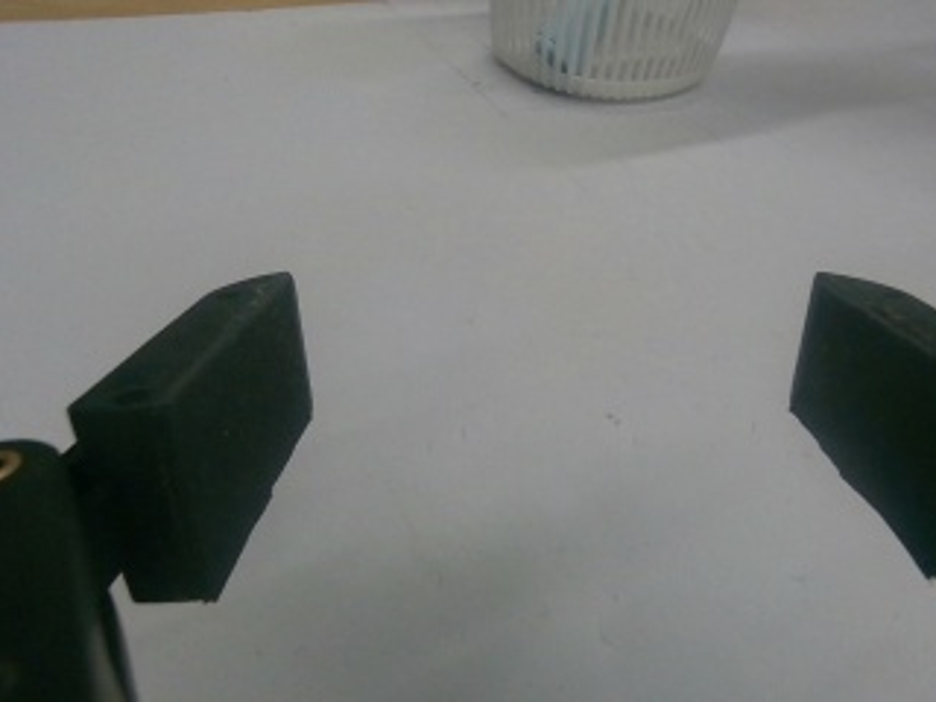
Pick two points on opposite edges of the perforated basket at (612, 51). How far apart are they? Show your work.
True size: about 11.7 cm
Edge pixels: (492, 49), (718, 49)
Size in the image = 718 - 492 = 226 px
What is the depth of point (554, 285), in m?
0.220
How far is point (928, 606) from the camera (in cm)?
15.4
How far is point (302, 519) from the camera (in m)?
0.150
